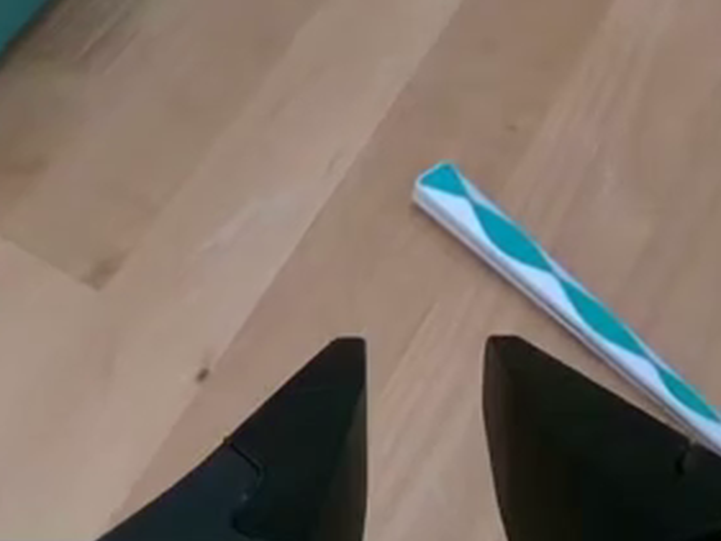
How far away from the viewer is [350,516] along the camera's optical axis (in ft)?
0.286

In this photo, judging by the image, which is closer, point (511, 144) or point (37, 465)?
point (37, 465)

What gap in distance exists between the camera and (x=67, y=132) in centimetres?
29.2

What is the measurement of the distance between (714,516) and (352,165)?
0.725ft

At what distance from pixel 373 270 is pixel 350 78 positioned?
0.076m

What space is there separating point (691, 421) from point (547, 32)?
0.143 metres

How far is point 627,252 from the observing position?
0.252 metres

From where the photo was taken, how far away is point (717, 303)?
9.53 inches

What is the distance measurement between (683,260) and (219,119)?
15.9 centimetres

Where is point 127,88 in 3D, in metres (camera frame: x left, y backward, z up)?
(0.085, -0.298, 0.066)

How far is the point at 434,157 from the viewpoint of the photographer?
273 mm

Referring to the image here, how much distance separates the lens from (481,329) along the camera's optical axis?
9.67 inches

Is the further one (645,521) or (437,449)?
(437,449)

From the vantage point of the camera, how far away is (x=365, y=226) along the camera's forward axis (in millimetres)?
264

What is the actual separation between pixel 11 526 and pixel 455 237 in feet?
0.504

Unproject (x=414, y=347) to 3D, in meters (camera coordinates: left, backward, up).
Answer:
(-0.016, -0.245, -0.022)

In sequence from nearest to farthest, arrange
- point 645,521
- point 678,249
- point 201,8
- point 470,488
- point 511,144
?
point 645,521
point 470,488
point 678,249
point 511,144
point 201,8

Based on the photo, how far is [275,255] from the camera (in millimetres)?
263

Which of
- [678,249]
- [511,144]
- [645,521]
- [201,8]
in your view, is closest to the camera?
[645,521]

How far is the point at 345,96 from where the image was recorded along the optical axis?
0.288 meters

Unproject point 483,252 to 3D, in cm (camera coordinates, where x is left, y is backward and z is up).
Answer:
(-3.6, -24.8, 0.6)

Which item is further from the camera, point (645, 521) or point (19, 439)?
point (19, 439)

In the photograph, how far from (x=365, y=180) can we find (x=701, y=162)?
0.107m
